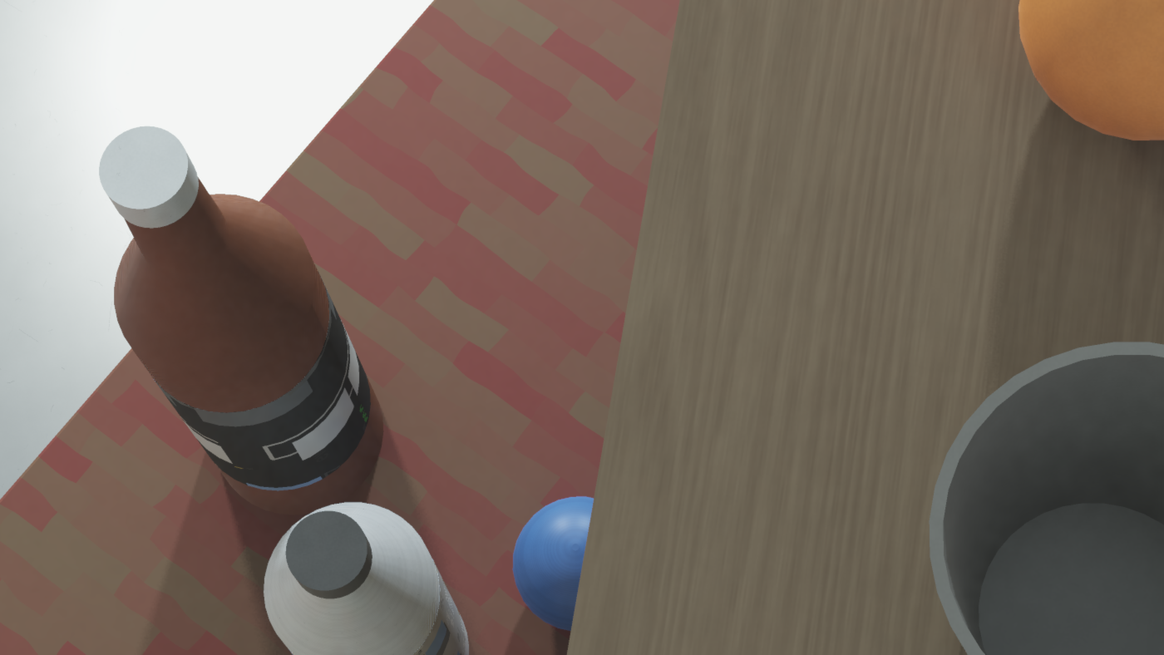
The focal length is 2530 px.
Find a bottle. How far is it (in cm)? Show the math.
Position in the image: (359, 588)
Edges: (264, 578), (441, 578)
Span in the image = 441 − 264 = 177 px
Real span ≈ 6.8 cm
Distance = focal length × real span / span in the image = 2530 × 6.8 / 177 = 97.2 cm
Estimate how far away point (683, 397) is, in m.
0.647
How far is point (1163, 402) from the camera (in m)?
0.578
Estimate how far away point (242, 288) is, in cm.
91.0
